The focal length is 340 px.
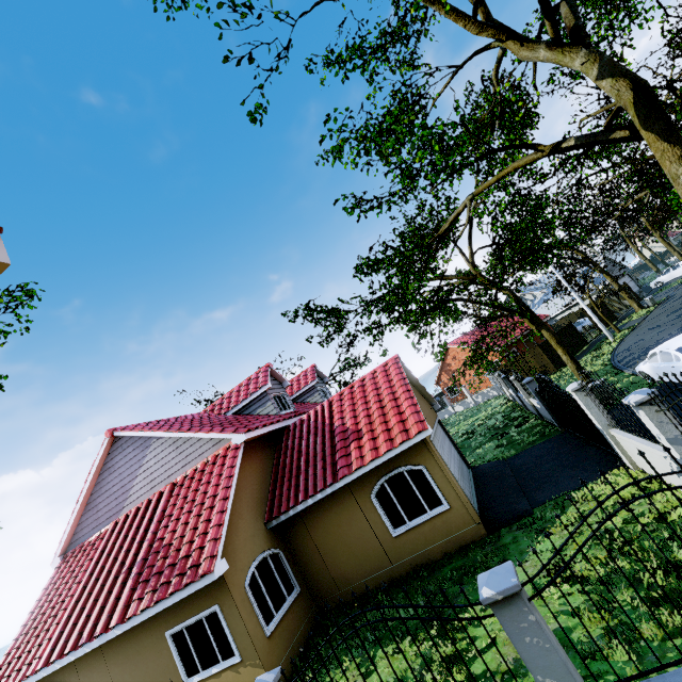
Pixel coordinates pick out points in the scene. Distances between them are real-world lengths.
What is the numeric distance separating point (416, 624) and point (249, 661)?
14.2 ft

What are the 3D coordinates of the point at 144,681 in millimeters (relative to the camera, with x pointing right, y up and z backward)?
(-5455, -9446, -9461)

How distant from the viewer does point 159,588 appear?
9125 mm

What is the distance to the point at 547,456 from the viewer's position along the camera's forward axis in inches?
493

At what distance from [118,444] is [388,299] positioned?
12729mm

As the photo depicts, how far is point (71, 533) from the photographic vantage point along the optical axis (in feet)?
48.0

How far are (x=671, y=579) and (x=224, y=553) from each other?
9.48m

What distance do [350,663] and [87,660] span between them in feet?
27.3

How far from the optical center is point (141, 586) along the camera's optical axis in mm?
9672

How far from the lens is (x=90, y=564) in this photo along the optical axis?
12.7m

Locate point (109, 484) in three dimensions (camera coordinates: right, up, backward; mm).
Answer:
(-9696, -5996, -14266)

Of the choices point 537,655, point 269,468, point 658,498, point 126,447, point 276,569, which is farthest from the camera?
point 126,447

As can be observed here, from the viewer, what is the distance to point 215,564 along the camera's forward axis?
862cm

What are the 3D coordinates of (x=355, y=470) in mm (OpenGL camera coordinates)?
(447, -4025, -10602)

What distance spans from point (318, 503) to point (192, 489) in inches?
172

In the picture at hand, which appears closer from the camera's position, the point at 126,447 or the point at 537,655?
the point at 537,655

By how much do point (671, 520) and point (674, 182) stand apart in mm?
6266

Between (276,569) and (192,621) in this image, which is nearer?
(192,621)

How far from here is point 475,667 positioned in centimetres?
582

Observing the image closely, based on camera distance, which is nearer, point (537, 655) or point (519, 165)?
point (537, 655)

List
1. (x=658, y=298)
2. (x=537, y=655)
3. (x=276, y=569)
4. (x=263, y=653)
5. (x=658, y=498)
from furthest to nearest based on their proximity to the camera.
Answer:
1. (x=658, y=298)
2. (x=276, y=569)
3. (x=263, y=653)
4. (x=658, y=498)
5. (x=537, y=655)

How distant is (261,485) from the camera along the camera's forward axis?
40.2 ft

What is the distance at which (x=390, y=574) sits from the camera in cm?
1039
